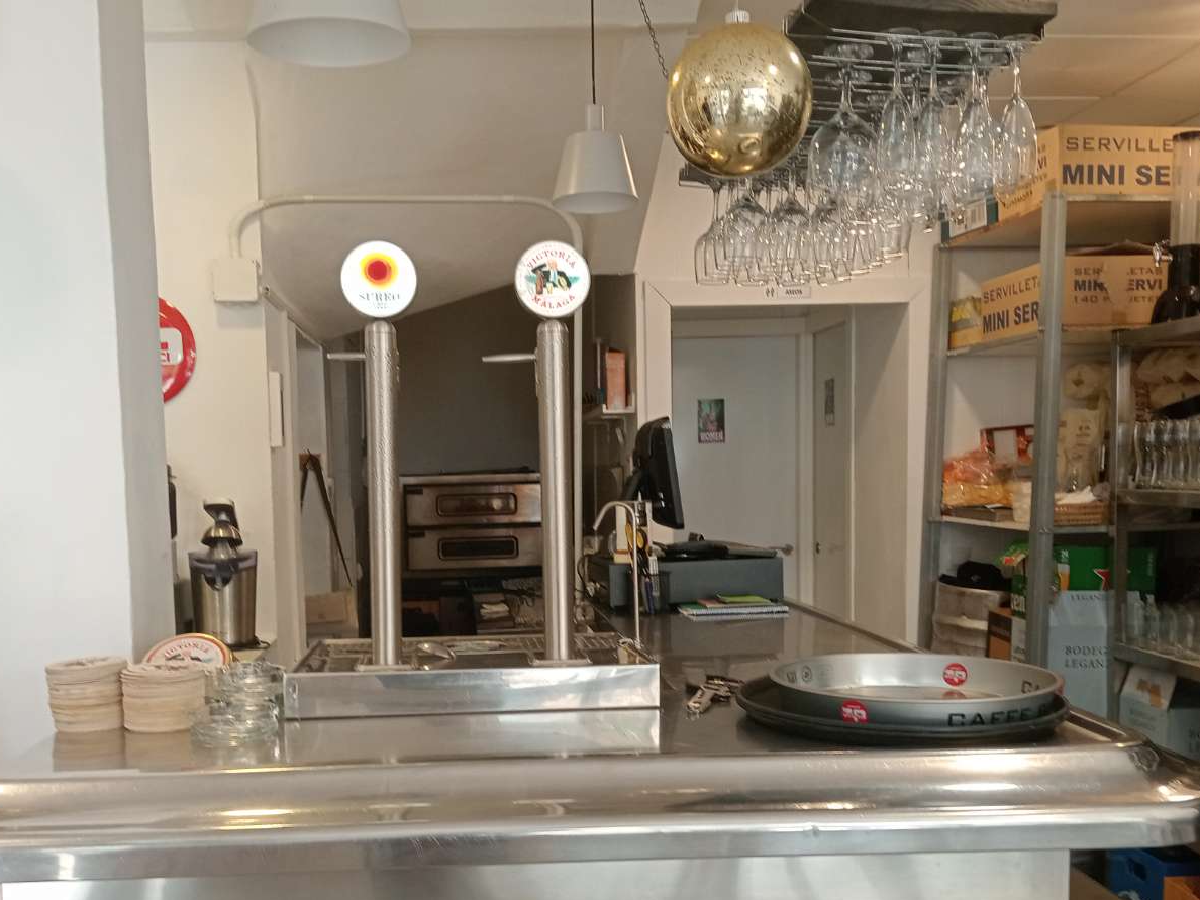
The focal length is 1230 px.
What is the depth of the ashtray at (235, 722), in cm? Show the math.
Edges: (191, 726), (279, 726)
Physical size ≈ 10.6 cm
Apparent size = 279 - 191 = 88 px
Depth = focal length * physical size / apparent size = 1230 * 10.6 / 88 = 148.2 cm
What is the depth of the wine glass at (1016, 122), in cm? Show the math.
Edges: (1015, 47), (1008, 198)
Physical size ≈ 23.4 cm
Apparent size = sqrt((1015 - 1008)^2 + (198 - 47)^2) = 151 px
Depth = focal length * physical size / apparent size = 1230 * 23.4 / 151 = 190.6 cm
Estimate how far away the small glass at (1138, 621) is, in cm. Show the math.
Edges: (1137, 593), (1133, 643)
Physical size ≈ 14.5 cm
Apparent size = sqrt((1137 - 1133)^2 + (643 - 593)^2) = 50 px
Depth = focal length * physical size / apparent size = 1230 * 14.5 / 50 = 356.7 cm
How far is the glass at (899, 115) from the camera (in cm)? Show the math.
Edges: (897, 48), (901, 202)
Physical size ≈ 22.9 cm
Apparent size = sqrt((901 - 897)^2 + (202 - 48)^2) = 154 px
Depth = focal length * physical size / apparent size = 1230 * 22.9 / 154 = 182.9 cm
